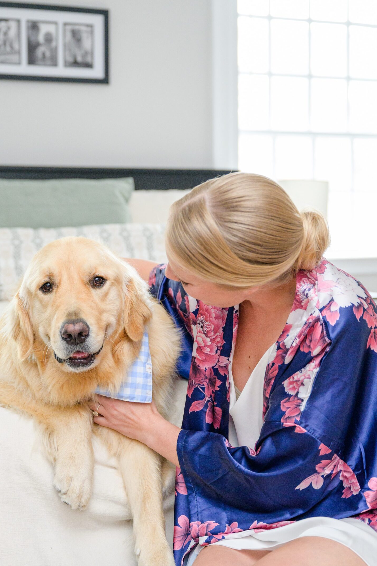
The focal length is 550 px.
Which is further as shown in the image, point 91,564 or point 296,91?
point 296,91

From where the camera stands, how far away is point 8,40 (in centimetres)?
332

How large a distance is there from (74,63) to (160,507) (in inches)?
116

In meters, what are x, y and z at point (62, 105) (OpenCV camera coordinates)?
(-0.79, -1.12, 3.46)

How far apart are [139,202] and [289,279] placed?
1.96m

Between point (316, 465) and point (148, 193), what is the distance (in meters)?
2.33

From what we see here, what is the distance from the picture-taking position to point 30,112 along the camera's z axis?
3.40m

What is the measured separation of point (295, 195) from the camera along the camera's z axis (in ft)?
11.5

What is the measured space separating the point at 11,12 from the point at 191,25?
1.17 meters

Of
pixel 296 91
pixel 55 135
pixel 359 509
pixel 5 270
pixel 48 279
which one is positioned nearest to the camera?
pixel 359 509

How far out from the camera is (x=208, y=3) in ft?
12.2

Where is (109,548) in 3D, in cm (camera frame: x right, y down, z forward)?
(-18, 60, 125)

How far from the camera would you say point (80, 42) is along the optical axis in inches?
135

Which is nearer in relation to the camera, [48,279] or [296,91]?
[48,279]

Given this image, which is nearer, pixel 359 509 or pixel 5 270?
pixel 359 509

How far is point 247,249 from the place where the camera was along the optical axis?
113cm

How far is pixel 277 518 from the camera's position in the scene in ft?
3.71

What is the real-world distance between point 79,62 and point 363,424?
10.0 feet

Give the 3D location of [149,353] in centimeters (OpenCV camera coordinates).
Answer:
(-10, 18, 141)

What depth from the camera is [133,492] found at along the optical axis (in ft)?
4.16

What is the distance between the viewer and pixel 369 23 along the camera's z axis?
4.51 metres

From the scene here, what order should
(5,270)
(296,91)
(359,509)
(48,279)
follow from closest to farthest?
1. (359,509)
2. (48,279)
3. (5,270)
4. (296,91)

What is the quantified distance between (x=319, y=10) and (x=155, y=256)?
2.94 metres
